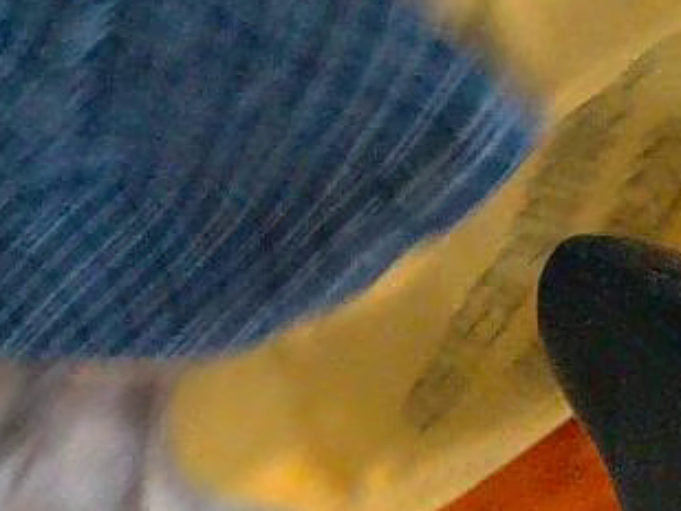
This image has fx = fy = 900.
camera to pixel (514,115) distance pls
11.1 in.

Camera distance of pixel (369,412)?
21.0 in.

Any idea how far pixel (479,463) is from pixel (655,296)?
19.4 in.

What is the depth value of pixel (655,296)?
3.4 in.

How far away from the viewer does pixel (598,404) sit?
3.8 in.

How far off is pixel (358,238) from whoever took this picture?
13.7 in.

